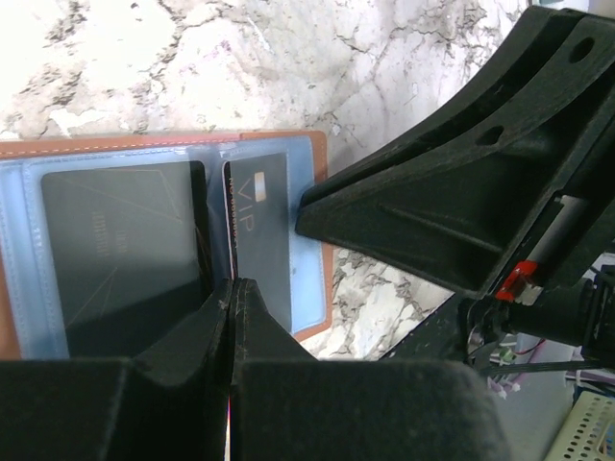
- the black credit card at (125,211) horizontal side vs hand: Left
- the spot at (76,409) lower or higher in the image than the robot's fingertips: Lower
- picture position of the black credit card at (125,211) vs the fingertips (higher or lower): Higher
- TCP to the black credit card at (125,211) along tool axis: 15 mm
